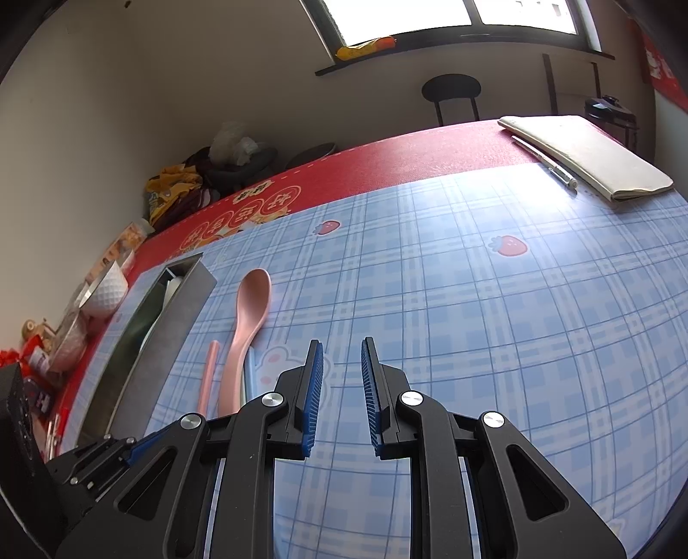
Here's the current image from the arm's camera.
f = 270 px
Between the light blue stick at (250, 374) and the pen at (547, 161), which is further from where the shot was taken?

The pen.

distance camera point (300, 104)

95.6 centimetres.

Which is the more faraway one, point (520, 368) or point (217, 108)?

Point (217, 108).

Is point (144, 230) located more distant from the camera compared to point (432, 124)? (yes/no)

No.

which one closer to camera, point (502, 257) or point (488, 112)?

Point (502, 257).

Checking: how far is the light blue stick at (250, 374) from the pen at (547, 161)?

36.1 centimetres.

